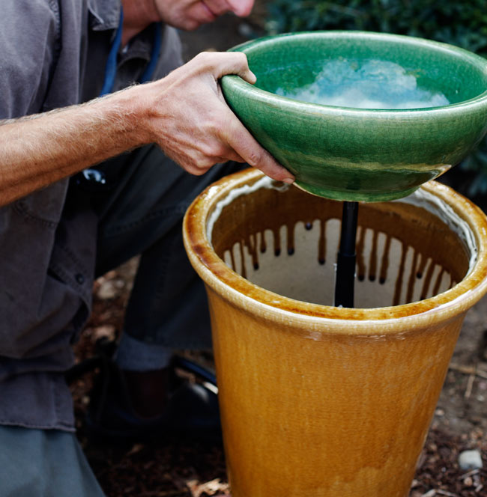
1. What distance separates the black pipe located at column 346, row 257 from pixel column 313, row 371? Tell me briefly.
~21.7 cm
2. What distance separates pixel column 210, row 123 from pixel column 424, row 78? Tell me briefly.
~34.0 cm
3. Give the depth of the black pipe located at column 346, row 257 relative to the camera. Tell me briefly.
Maybe 131.3 cm.
